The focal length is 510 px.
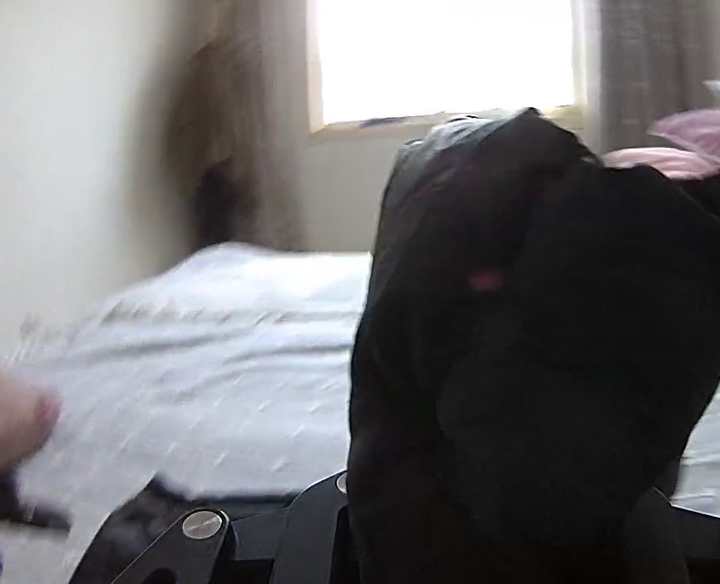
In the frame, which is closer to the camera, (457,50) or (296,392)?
(296,392)

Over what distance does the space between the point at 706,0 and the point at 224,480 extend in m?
2.882

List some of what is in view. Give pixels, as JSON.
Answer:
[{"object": "window", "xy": [444, 18]}]

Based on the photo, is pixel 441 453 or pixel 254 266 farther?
pixel 254 266

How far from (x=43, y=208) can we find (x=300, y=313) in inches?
49.74

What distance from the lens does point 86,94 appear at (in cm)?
180.9

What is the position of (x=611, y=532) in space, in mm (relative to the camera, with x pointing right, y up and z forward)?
(32, -34, 58)

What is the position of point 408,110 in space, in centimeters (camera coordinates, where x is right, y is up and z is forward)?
(24.1, 98.9, 267.6)

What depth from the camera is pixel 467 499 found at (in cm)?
6.4

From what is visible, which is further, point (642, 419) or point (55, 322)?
point (55, 322)

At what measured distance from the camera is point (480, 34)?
2.494 meters

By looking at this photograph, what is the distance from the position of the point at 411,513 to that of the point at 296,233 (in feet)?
9.119

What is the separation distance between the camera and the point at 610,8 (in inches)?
83.94

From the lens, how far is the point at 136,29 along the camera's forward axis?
6.798 ft

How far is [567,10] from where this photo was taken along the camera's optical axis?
234.7 centimetres

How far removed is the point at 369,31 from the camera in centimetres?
260.2

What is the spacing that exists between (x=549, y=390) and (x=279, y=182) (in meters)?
2.727

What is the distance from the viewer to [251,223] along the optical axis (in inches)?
103.55
